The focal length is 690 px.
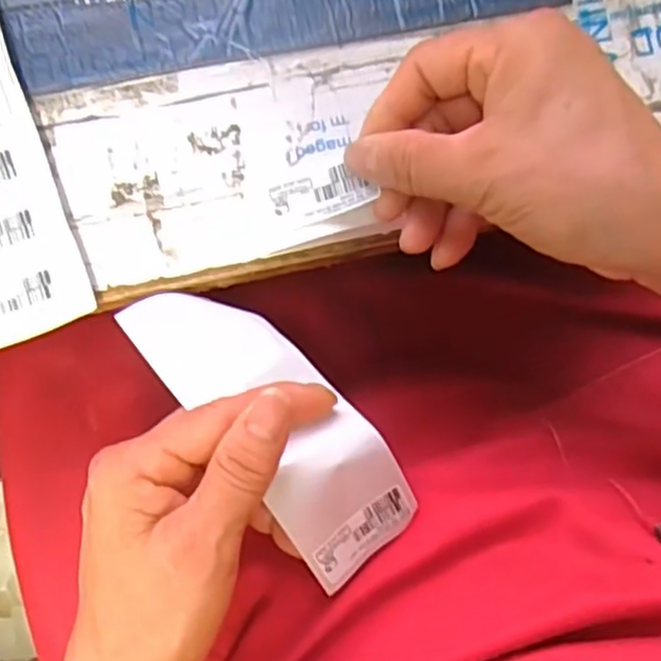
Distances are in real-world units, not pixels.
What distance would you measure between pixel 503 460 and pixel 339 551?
87 millimetres

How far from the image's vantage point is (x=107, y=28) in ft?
0.992

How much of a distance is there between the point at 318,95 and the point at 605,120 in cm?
13.7

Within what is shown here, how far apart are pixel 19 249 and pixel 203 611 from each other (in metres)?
0.162

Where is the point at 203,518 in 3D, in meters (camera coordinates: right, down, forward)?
(-0.042, 0.063, 0.230)

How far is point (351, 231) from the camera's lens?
279mm

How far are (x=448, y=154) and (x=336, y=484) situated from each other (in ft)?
0.422

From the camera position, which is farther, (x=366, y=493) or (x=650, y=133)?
(x=366, y=493)

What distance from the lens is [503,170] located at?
0.224 meters

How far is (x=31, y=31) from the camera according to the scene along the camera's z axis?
299 millimetres

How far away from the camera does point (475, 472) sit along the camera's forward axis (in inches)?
11.92

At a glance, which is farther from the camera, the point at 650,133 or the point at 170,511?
the point at 170,511

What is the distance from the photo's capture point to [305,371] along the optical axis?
287 millimetres

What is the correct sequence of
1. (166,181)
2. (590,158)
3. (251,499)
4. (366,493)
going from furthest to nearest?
(166,181) > (366,493) > (251,499) > (590,158)

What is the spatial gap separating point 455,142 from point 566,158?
39 millimetres

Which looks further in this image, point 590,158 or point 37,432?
point 37,432

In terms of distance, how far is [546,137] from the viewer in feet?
0.710

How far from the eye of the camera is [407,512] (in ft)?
0.937

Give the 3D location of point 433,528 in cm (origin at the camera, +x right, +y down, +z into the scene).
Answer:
(4.2, 8.0, 27.9)

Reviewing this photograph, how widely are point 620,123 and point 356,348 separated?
0.731ft

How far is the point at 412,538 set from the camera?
28.1cm

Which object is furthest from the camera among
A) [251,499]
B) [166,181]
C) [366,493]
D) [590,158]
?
[166,181]

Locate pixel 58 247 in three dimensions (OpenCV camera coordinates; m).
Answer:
(-0.111, -0.034, 0.284)
